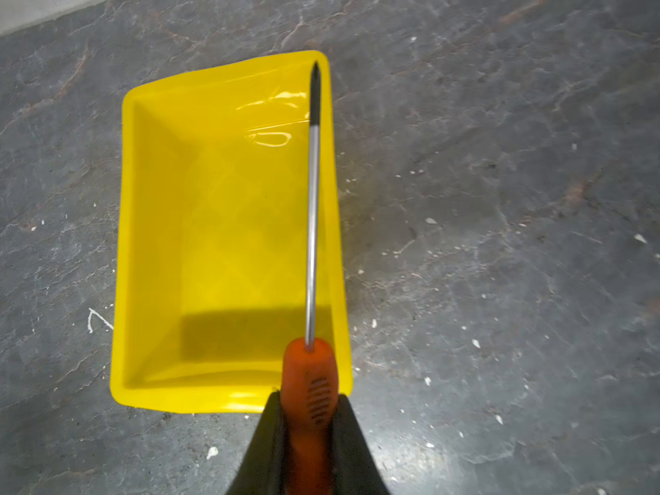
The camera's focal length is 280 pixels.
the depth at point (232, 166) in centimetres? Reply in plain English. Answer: Maybe 29 centimeters.
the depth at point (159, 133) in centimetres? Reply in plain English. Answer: Maybe 25 centimeters.
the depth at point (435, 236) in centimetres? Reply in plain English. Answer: Maybe 26 centimeters.
